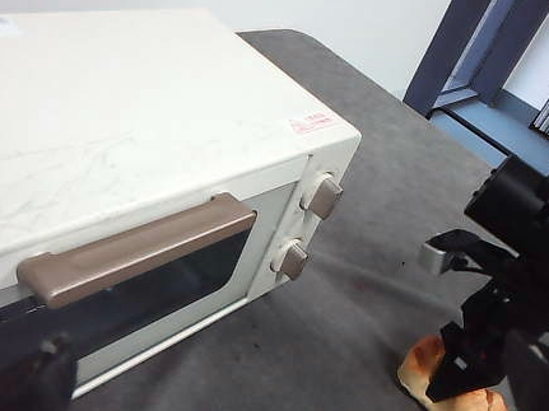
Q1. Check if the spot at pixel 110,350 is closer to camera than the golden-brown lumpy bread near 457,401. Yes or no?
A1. Yes

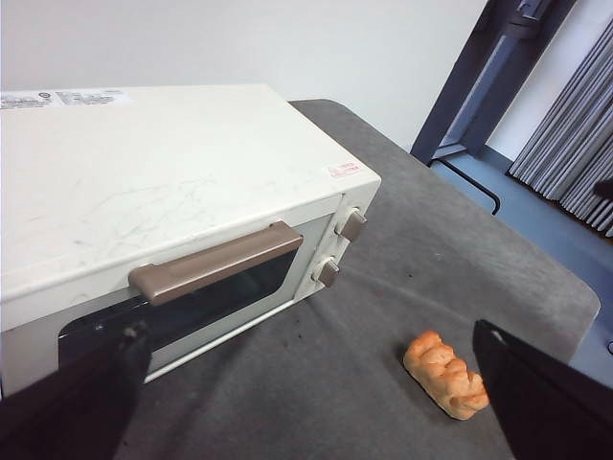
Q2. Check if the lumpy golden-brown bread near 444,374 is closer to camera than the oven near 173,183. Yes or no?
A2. No

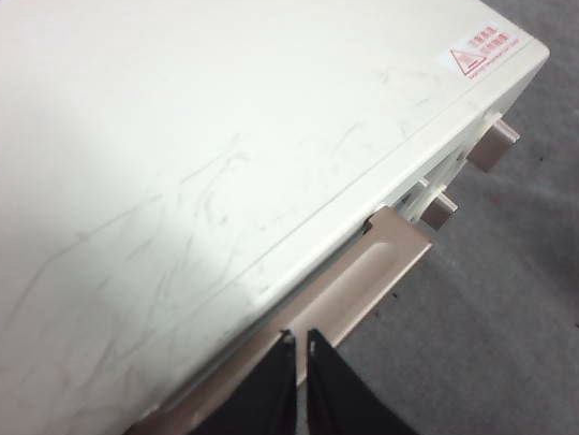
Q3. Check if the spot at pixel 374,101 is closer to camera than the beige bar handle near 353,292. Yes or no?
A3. No

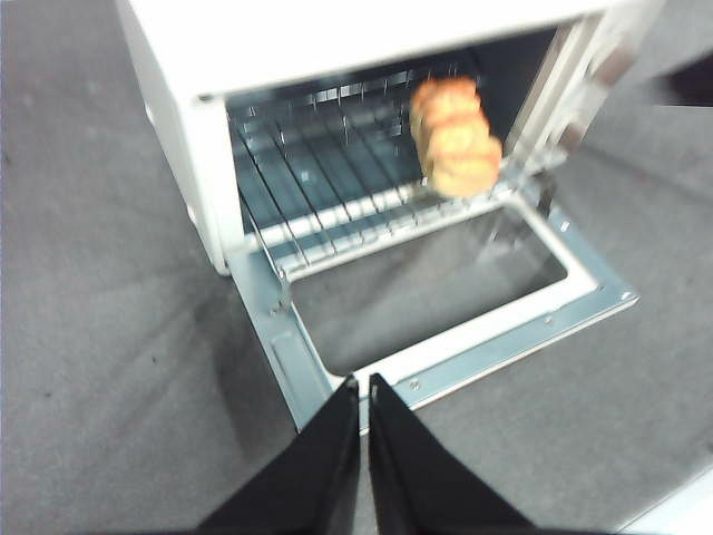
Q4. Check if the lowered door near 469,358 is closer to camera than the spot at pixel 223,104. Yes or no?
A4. No

